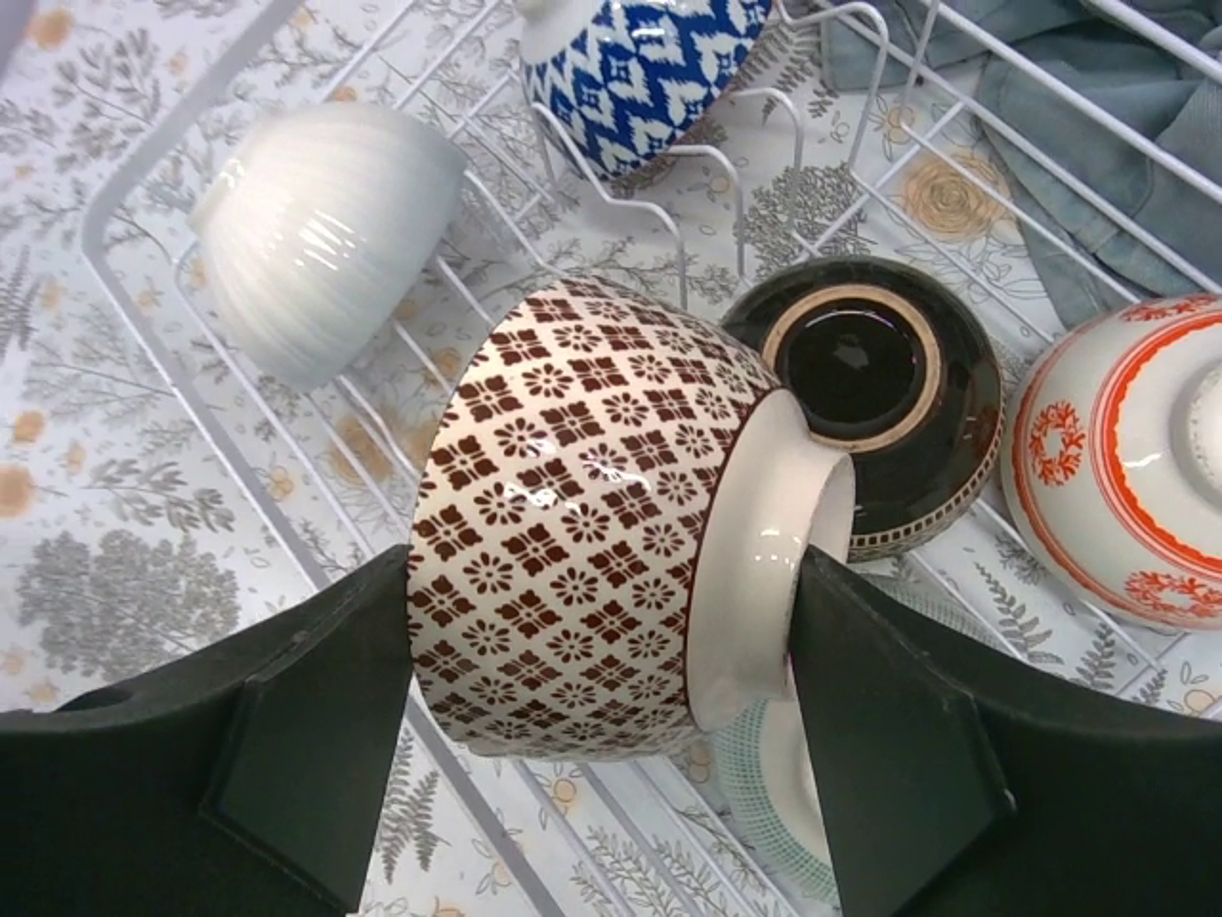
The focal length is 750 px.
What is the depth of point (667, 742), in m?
0.143
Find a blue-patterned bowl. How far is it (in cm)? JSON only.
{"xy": [625, 71], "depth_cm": 25.3}
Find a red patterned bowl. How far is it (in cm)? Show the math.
Location: (1114, 434)
Opposite edges: (1112, 316), (1112, 610)
Span in pixels = 610 - 316 = 294 px
True span: about 9.6 cm
Distance from the camera = focal length * true span / span in pixels = 750 * 9.6 / 294 = 24.5 cm
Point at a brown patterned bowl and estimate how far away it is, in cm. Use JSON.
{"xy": [631, 488], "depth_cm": 12.7}
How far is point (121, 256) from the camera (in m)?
0.440
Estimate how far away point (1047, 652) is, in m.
0.274
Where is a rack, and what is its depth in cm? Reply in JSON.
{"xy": [520, 199], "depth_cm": 36.8}
